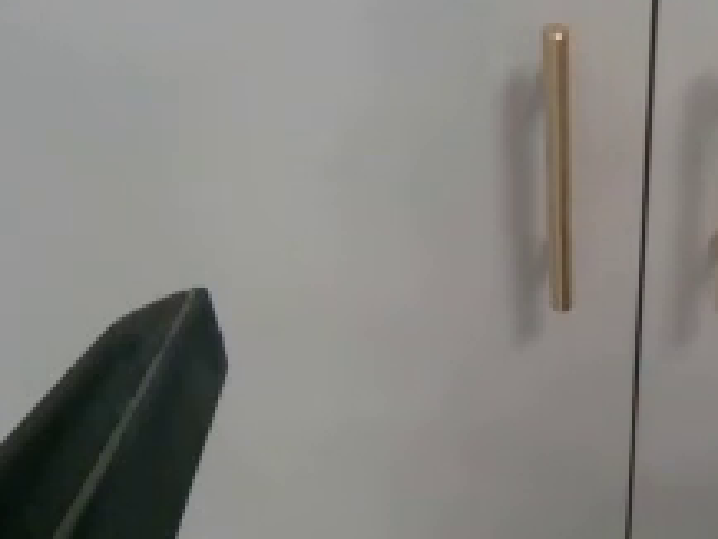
**Less than 20 cm between the lens and the cabinet doors at x=663, y=259? Return a boolean.**
false

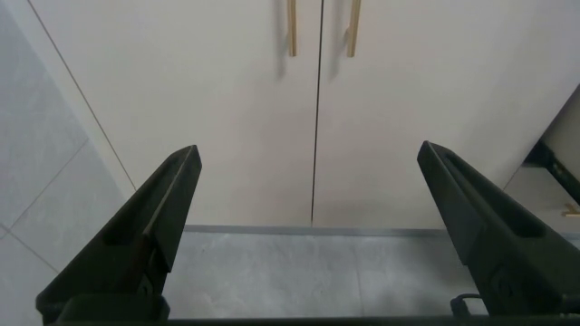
**Less than 90 cm between the lens and the double cabinet doors at x=317, y=109? Return a boolean.**
true

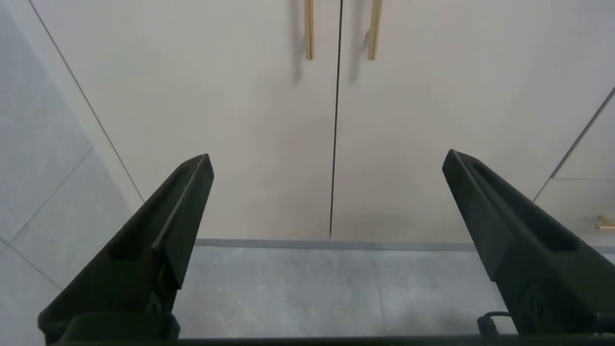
**Less than 20 cm between the lens and the spot at x=491, y=49? Return a boolean.**
false

